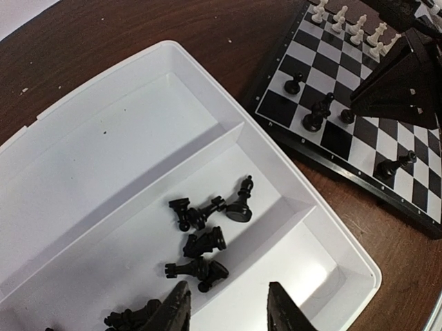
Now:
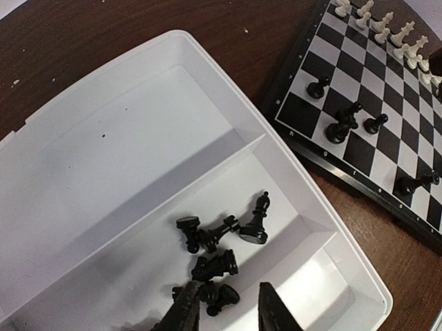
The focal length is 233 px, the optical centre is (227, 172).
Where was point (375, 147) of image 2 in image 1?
[352, 135]
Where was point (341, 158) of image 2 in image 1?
[318, 144]
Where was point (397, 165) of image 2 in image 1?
[376, 150]
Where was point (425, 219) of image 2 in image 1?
[410, 201]
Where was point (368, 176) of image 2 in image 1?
[346, 160]
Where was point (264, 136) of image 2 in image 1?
[243, 124]
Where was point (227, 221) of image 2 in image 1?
[215, 201]
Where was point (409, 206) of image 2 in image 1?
[391, 188]
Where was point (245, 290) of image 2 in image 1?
[235, 268]
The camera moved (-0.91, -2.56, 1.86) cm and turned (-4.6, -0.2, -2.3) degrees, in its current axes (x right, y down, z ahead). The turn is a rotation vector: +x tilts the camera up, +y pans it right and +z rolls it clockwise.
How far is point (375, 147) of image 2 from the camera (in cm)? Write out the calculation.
Same point in image 1: (352, 135)
Lens distortion: too large to triangulate
Estimated depth ~ 18.2 cm
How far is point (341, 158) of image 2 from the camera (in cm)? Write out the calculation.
Same point in image 1: (318, 144)
Lens distortion: too large to triangulate
Estimated depth ~ 17.3 cm
